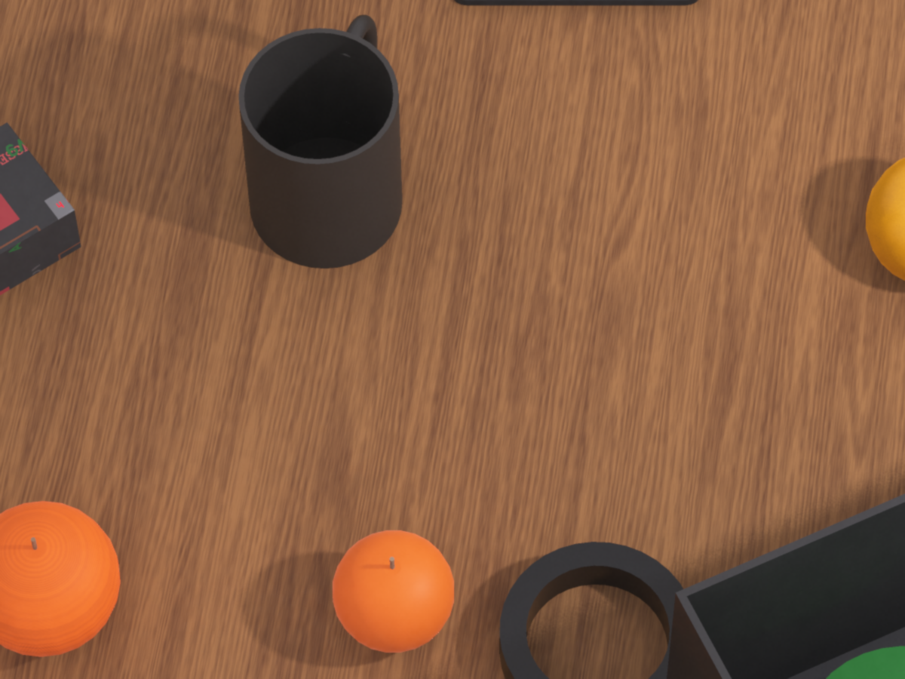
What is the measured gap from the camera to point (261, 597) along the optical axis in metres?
2.106

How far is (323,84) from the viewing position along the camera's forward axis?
219.0cm

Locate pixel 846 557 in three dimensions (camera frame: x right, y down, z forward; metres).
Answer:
(0.198, 0.110, 1.970)

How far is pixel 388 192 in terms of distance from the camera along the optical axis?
2.170 m

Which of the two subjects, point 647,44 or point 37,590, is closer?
point 37,590

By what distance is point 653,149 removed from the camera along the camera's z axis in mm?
2240

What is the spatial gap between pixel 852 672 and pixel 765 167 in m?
0.342

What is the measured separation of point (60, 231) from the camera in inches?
85.96

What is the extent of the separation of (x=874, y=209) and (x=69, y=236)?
17.68 inches

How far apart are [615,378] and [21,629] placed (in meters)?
0.365

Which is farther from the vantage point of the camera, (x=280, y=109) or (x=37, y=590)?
(x=280, y=109)

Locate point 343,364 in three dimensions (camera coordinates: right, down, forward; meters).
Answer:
(-0.061, 0.014, 2.175)

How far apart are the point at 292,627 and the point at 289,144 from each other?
29.9cm

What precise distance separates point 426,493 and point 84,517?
0.194 metres

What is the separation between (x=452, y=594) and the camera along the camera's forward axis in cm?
206.7

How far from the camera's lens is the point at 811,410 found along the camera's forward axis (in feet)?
7.083

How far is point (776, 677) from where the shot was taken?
2069 mm

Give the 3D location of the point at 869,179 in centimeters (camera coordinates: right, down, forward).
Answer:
(23.7, -9.1, 223.0)

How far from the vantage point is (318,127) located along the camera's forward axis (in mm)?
2230

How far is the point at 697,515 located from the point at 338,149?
0.305 m
